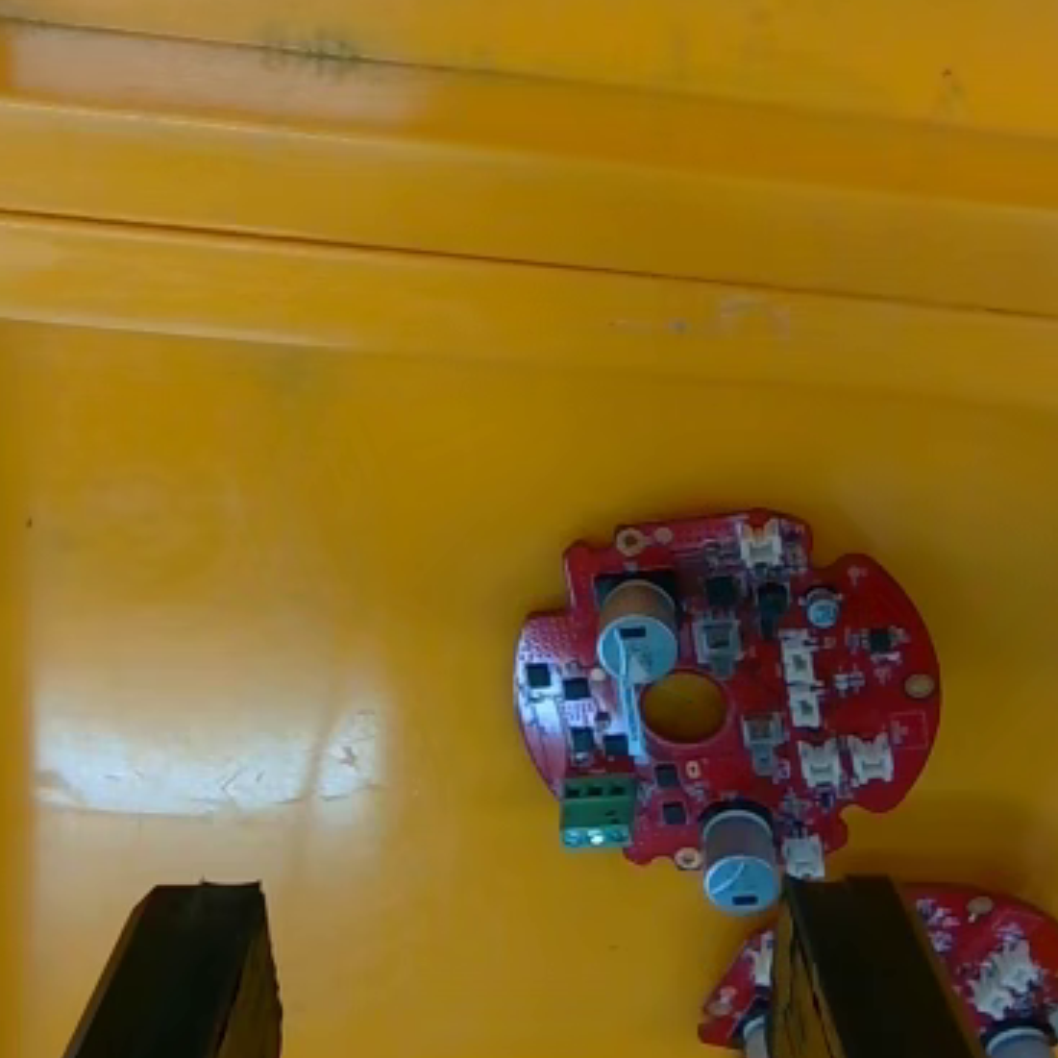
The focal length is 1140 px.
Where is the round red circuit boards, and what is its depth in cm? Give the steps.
Position in the image: (722, 690)
Edges: (528, 618), (918, 777)
Apparent size = √((918 − 528)² + (777 − 618)²) = 421 px
Real size ≈ 9.3 cm
Depth = focal length × real size / apparent size = 1140 × 9.3 / 421 = 25.2 cm
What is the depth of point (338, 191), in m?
0.151
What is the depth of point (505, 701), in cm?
25.6
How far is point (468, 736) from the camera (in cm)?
25.9
